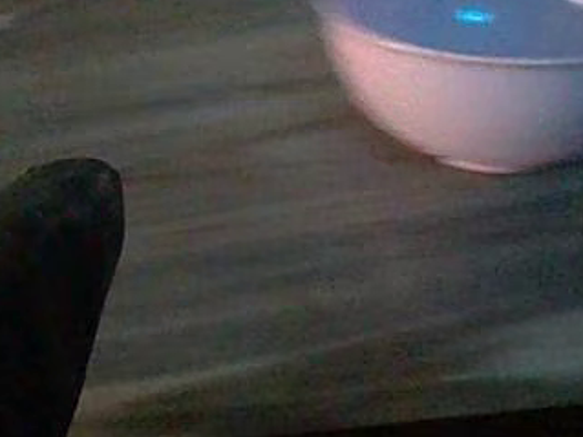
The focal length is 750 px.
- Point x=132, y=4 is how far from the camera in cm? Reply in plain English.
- It's 43.3 centimetres away.
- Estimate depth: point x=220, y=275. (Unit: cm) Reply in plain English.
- Somewhere near 22.8 centimetres.
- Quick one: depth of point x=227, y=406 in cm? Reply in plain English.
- Approximately 19.2 centimetres.
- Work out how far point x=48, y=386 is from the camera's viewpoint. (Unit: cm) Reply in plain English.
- About 7.8 centimetres.
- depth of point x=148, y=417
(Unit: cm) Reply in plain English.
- The depth is 19.0 centimetres.
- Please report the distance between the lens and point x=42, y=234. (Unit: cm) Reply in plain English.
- About 7.8 centimetres.
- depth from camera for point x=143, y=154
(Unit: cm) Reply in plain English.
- Close to 28.7 centimetres.
